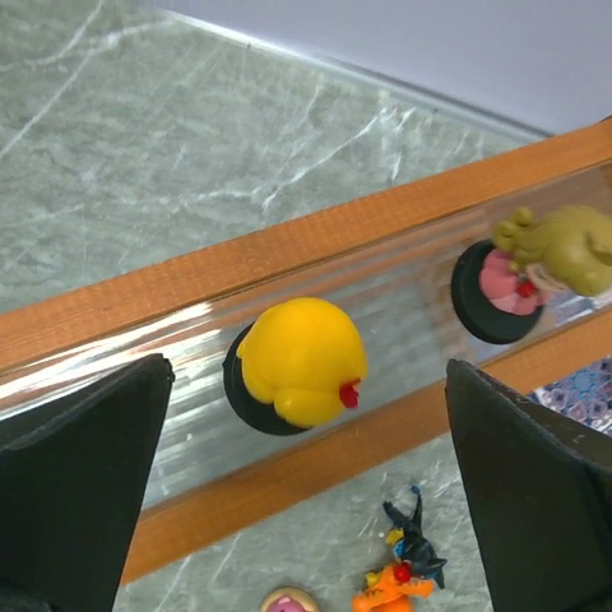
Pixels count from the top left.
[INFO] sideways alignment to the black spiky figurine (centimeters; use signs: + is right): 8.3
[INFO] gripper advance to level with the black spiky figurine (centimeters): 3.9
